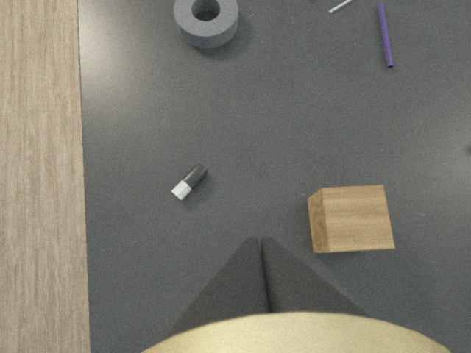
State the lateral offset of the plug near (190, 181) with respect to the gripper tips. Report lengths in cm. 5.0 cm left or so.
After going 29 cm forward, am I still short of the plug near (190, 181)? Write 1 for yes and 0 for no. 0
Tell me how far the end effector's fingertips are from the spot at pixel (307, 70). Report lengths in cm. Something like 26.8 cm.
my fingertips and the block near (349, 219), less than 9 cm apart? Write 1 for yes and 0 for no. 0
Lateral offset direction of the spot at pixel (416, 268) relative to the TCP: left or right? From what I can see, right.
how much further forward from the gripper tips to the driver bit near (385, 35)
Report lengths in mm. 278 mm in the pointing direction.
